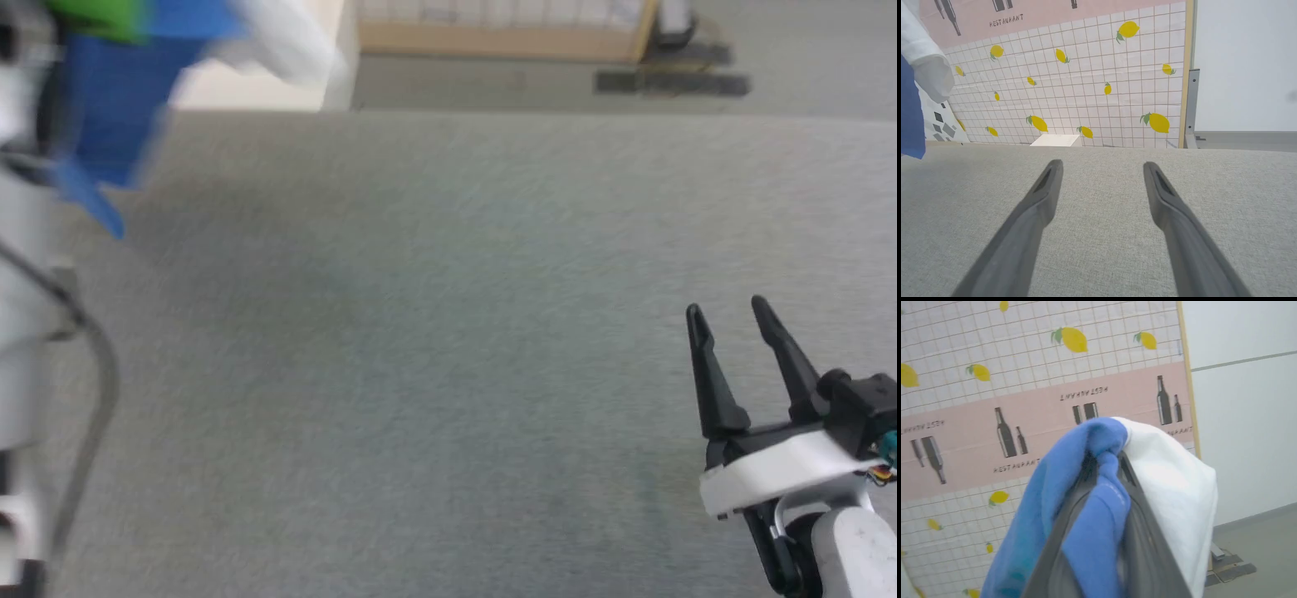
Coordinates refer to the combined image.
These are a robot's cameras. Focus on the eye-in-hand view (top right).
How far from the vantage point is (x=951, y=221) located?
0.282 metres

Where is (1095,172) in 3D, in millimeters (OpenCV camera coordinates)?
(-5, 40, 341)

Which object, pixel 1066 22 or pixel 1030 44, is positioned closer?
pixel 1066 22

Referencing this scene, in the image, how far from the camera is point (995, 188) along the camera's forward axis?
336 mm

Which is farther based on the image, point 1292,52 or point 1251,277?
point 1292,52

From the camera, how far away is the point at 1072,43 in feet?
2.646

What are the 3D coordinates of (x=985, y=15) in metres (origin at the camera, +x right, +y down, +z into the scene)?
(-0.487, -0.573, 0.843)

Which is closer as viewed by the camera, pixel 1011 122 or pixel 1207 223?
pixel 1207 223

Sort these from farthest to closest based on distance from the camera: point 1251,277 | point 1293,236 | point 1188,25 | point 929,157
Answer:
point 1188,25 → point 929,157 → point 1293,236 → point 1251,277

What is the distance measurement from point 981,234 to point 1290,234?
0.348 meters

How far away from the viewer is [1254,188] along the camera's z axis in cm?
26.3

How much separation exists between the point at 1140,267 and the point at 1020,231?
16.3cm

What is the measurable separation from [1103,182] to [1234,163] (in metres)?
0.208

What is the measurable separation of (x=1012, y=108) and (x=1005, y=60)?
9.40 inches

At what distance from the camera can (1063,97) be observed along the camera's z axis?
0.940m

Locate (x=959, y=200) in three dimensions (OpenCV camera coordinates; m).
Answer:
(-0.225, 0.084, 0.320)

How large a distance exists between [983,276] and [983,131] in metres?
1.355

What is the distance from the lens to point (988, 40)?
0.901 metres

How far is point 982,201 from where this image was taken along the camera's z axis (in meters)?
0.309

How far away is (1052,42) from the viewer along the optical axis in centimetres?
82.8

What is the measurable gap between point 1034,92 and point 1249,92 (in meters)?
0.966

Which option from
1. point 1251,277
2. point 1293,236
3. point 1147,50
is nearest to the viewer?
point 1251,277

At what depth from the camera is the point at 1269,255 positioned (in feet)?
0.611
